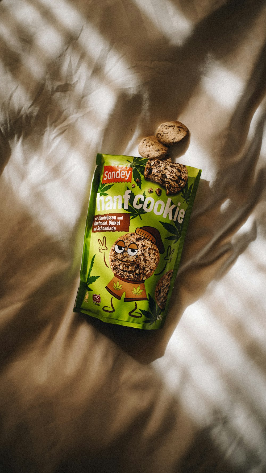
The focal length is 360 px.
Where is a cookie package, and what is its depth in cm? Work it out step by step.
Position in the image: (134, 239)
Edge pixels: (117, 322), (149, 161)
Span in the image = √((149 − 117)² + (322 − 161)²) = 164 px
True span ≈ 21.0 cm
Depth = focal length × true span ÷ span in the image = 360 × 21.0 ÷ 164 = 46.1 cm
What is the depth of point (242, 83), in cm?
50.5
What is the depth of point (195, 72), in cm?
51.2
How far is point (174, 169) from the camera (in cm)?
46.0
